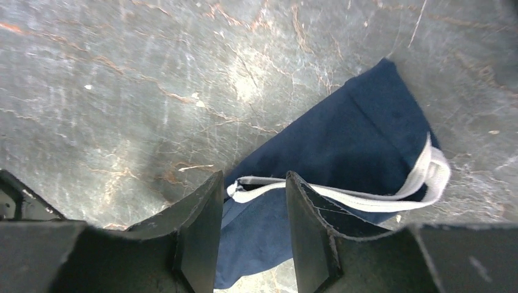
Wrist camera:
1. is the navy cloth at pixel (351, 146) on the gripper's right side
yes
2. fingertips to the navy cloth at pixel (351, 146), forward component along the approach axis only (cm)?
2.7
